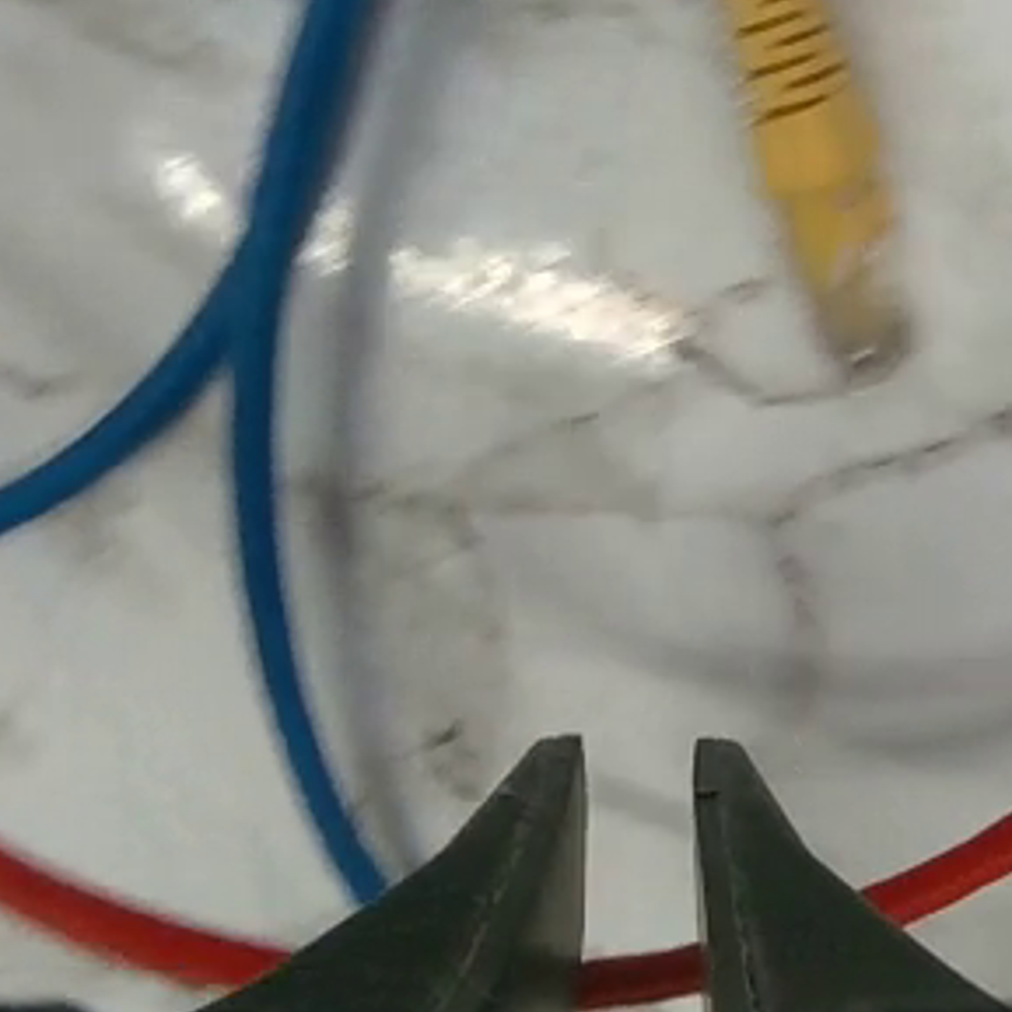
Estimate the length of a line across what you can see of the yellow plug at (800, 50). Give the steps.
Real size: about 1.0 cm
Edges: (741, 64), (840, 42)
Size in pixels = sqrt((840 - 741)^2 + (64 - 42)^2) = 101 px
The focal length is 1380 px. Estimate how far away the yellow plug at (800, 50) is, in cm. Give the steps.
Depth = focal length * real size / size in pixels = 1380 * 1.0 / 101 = 13.7 cm
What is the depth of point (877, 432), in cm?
15.9
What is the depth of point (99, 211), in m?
0.166
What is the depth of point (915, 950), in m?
0.087
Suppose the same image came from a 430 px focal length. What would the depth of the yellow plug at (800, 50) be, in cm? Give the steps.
Depth = focal length * real size / size in pixels = 430 * 1.0 / 101 = 4.3 cm
